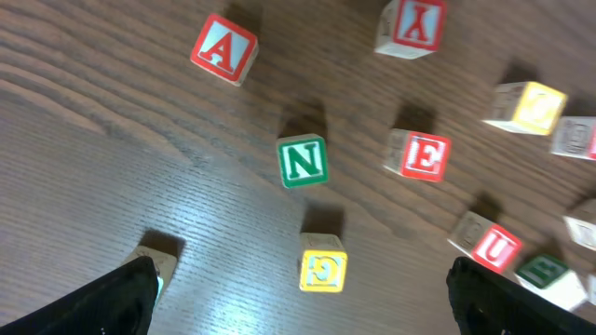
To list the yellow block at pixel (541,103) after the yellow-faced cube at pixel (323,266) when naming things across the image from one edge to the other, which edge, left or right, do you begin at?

left

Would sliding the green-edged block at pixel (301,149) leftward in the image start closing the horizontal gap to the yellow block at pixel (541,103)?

no

